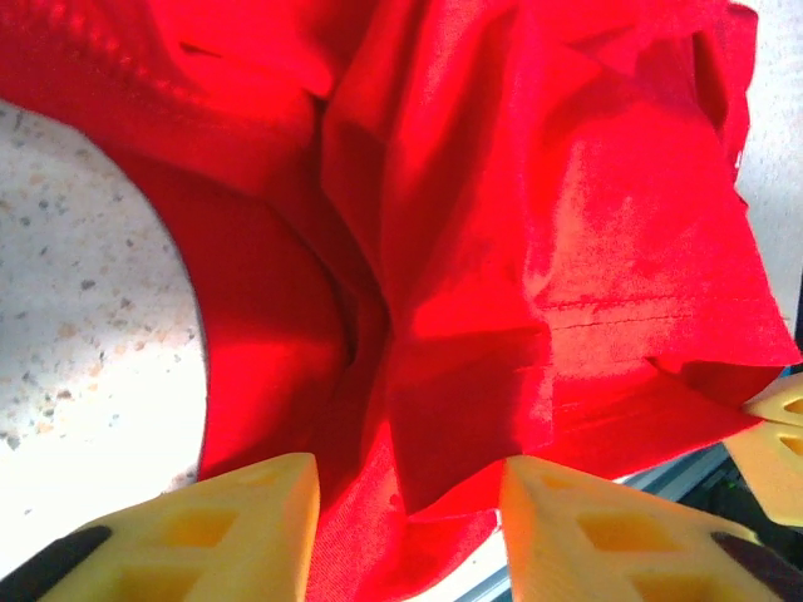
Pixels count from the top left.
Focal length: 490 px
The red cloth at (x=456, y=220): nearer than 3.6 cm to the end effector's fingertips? no
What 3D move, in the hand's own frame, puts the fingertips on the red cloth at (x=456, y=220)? right 0.9 cm, then up 4.4 cm, then forward 2.3 cm
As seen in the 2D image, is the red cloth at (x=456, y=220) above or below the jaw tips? above
